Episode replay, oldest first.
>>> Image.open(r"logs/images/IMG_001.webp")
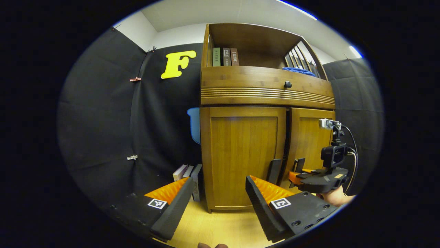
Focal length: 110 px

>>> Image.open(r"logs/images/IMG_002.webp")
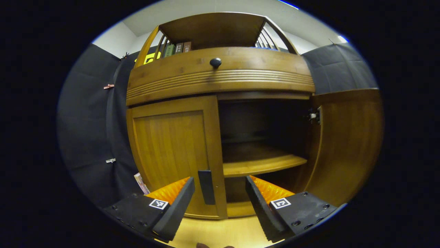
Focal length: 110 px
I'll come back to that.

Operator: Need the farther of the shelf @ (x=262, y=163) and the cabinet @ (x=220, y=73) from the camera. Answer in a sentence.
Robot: Depth comparison of the shelf @ (x=262, y=163) and the cabinet @ (x=220, y=73): the farther is the shelf.
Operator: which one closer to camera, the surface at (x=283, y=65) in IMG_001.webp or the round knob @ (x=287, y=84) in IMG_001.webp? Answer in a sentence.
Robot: Measured from the camera, the closer of the surface at (x=283, y=65) in IMG_001.webp and the round knob @ (x=287, y=84) in IMG_001.webp is the round knob @ (x=287, y=84) in IMG_001.webp.
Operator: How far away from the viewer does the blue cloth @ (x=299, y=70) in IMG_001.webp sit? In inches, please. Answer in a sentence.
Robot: The distance from the camera to the blue cloth @ (x=299, y=70) in IMG_001.webp is 14.5 inches.
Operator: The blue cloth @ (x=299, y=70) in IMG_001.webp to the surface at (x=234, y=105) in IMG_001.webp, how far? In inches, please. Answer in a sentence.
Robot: Measured in 3D, the distance from the blue cloth @ (x=299, y=70) in IMG_001.webp to the surface at (x=234, y=105) in IMG_001.webp is 16.4 inches.
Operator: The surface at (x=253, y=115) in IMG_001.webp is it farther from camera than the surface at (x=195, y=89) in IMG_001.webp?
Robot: No.
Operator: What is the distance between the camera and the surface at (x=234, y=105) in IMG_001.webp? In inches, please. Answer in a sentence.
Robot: The camera depth at the surface at (x=234, y=105) in IMG_001.webp is 13.2 inches.
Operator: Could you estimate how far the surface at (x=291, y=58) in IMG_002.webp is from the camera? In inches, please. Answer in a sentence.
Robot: Seen from the camera, the surface at (x=291, y=58) in IMG_002.webp lies at a depth of 8.4 inches.
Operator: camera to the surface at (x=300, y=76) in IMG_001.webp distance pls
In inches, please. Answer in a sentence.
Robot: Along the camera's viewing axis, the surface at (x=300, y=76) in IMG_001.webp is 11.6 inches out.
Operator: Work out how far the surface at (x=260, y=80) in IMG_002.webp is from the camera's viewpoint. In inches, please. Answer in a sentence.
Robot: Seen from the camera, the surface at (x=260, y=80) in IMG_002.webp lies at a depth of 9.0 inches.
